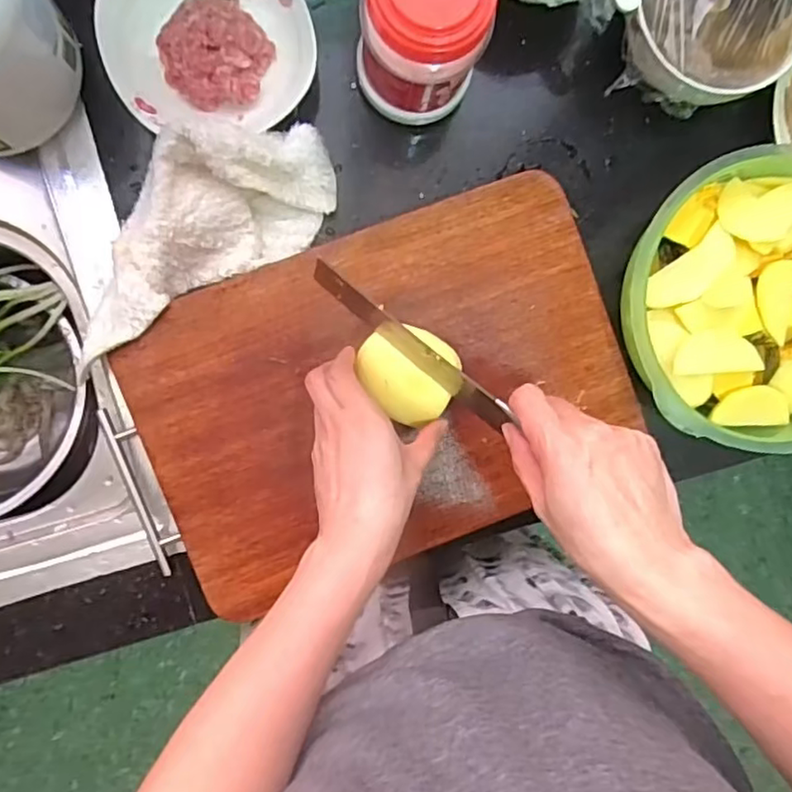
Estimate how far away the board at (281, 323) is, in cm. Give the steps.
Edge pixels: (159, 482), (605, 303)
Actual span ≈ 40.1 cm
Span in the image = √((605 - 159)² + (482 - 303)²) = 481 px
Focal length ≈ 640 px
Depth = focal length × actual span / span in the image = 640 × 40.1 / 481 = 53.4 cm
